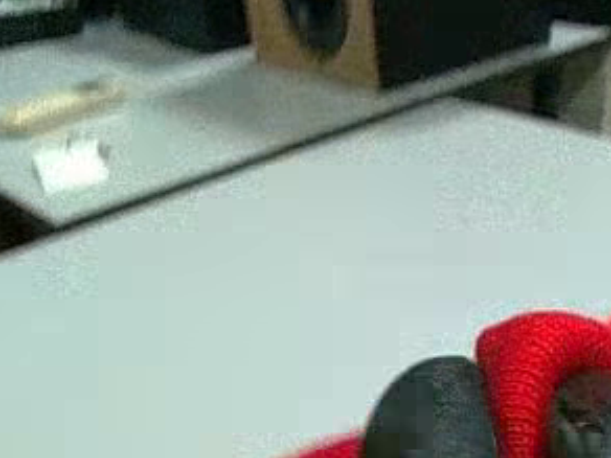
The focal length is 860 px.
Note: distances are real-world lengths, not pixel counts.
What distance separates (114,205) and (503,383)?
602mm

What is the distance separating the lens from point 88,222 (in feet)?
2.147

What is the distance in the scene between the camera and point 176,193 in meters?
0.678

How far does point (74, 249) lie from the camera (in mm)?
593

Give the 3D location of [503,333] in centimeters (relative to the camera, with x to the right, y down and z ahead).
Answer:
(2.0, 1.1, 8.6)

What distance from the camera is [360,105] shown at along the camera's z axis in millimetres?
803

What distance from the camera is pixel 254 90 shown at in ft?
2.855

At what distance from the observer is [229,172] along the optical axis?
707 mm

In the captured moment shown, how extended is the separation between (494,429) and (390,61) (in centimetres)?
76.1

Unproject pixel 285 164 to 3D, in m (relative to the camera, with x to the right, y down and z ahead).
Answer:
(-0.015, -0.050, 0.697)

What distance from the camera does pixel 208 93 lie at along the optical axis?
87.7 centimetres

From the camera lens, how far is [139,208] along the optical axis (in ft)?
2.186

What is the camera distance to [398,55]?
2.666ft

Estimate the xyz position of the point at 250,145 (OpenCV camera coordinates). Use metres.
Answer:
(-0.045, -0.068, 0.740)

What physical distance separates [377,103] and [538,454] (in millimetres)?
748
